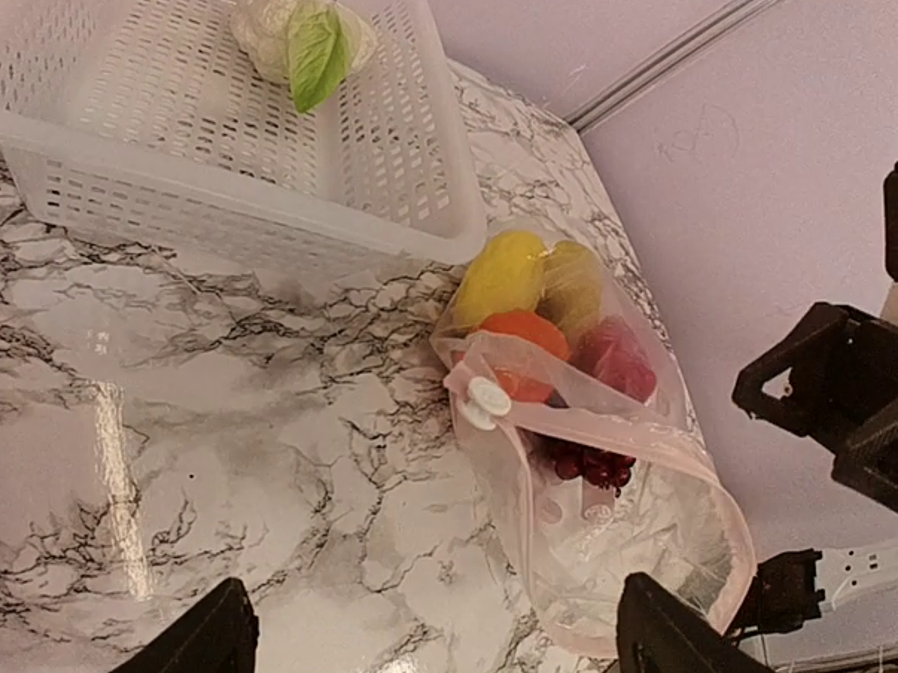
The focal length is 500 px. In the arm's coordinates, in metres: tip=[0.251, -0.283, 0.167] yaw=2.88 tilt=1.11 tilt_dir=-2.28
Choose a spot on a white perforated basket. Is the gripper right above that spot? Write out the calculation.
White perforated basket: at (139, 128)
Where the gripper would land: (213, 591)
Offset right in the image ≈ -0.107 m
Offset up in the image ≈ 0.246 m
Image right, in the arm's axes = (cos(yaw), sin(yaw)) = (cos(2.88), sin(2.88)) = (-0.966, 0.259)
Image up, in the arm's axes = (-sin(yaw), cos(yaw)) = (-0.259, -0.966)
Move = offset right * image right + offset up * image up = -0.107 * (-0.966, 0.259) + 0.246 * (-0.259, -0.966) = (0.040, -0.265) m
New position = tip + move = (0.251, -0.283) + (0.040, -0.265) = (0.291, -0.548) m
Length of the move = sqrt(0.040^2 + (-0.265)^2) = 0.268 m
Lined up (within 0.02 m)? 0.268 >= 0.02, so no
